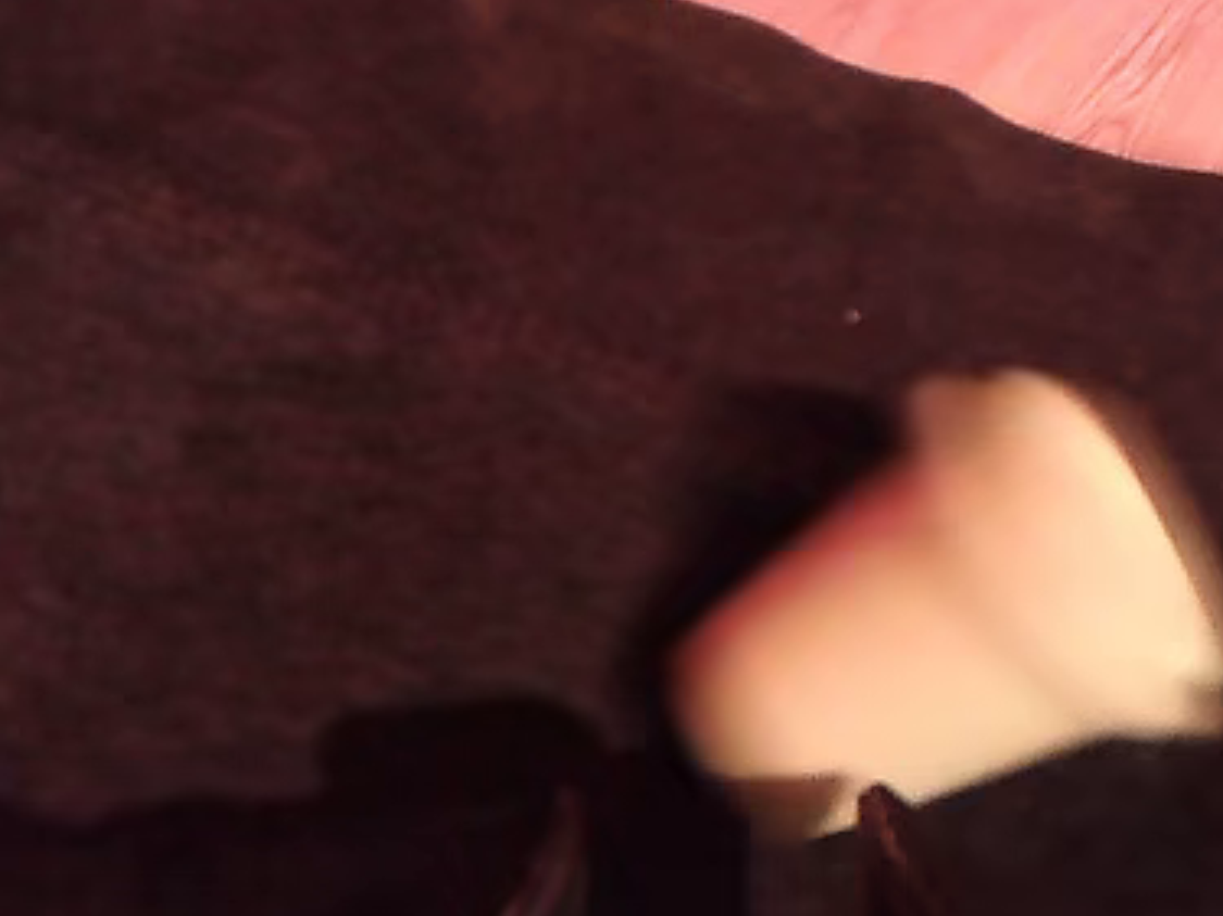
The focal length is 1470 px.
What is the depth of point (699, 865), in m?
0.143
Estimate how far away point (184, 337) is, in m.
0.153
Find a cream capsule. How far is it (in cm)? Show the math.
Pixel: (973, 601)
Edges: (903, 441), (989, 779)
Size in pixels = √((989 - 903)² + (779 - 441)²) = 349 px
Physical size ≈ 3.9 cm
Distance from the camera = focal length · physical size / size in pixels = 1470 · 3.9 / 349 = 16.4 cm
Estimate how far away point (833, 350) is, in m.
0.171
